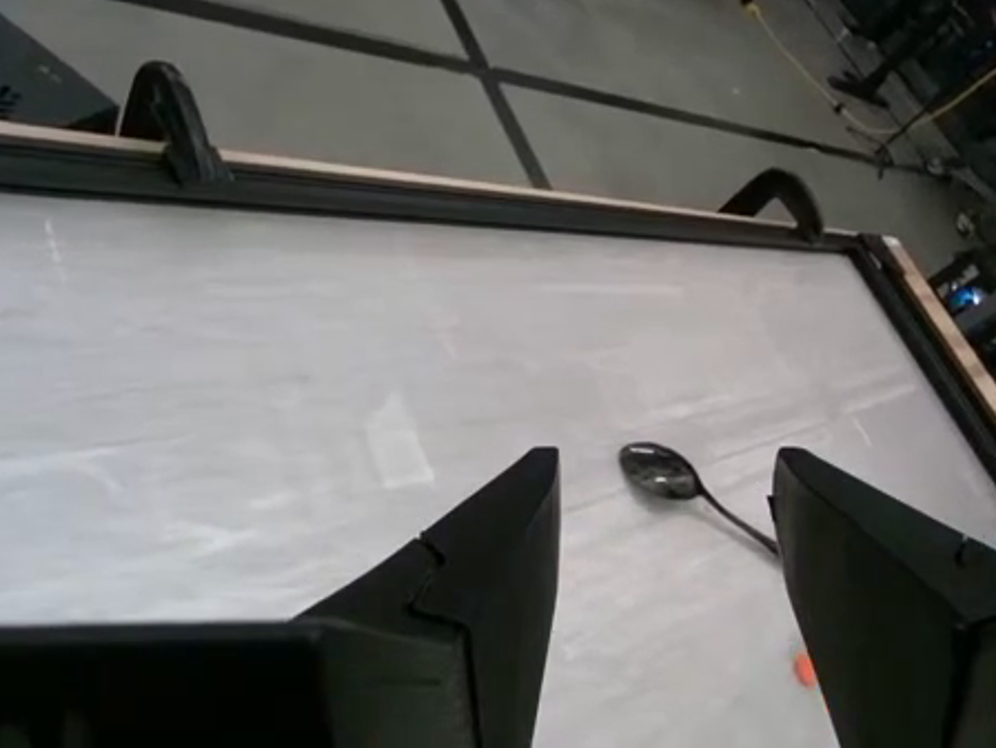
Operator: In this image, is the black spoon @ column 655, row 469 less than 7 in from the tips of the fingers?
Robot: No.
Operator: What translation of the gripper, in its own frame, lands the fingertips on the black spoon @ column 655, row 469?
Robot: 0.9 in right, 6.6 in down and 12.0 in forward.
